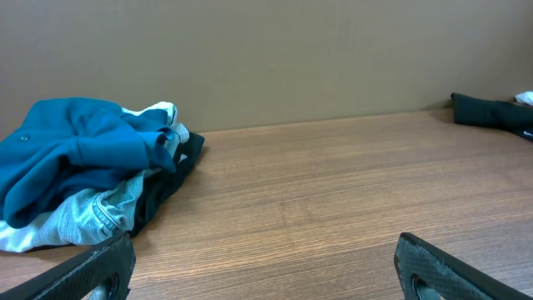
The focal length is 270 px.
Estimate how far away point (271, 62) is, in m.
0.569
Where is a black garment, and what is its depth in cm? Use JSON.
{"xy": [504, 116], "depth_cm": 56.5}
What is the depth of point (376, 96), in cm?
66.0
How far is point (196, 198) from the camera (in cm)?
40.7
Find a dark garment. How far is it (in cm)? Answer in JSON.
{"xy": [163, 182], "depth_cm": 40.3}
